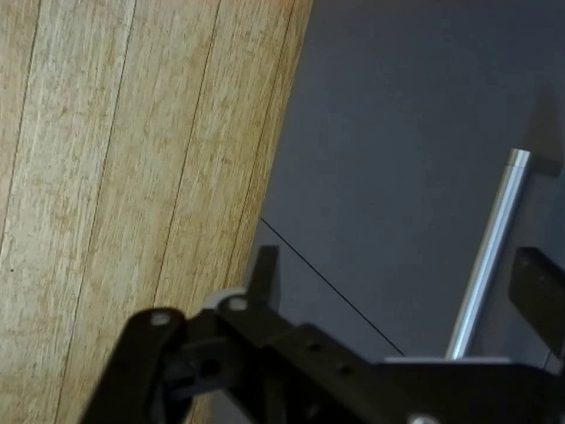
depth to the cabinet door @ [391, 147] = 44.7cm
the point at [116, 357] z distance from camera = 9.6cm
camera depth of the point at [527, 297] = 14.2cm
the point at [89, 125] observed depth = 79.1cm
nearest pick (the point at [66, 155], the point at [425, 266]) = the point at [425, 266]
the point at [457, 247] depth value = 33.4cm
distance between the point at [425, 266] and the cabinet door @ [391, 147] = 14.1cm
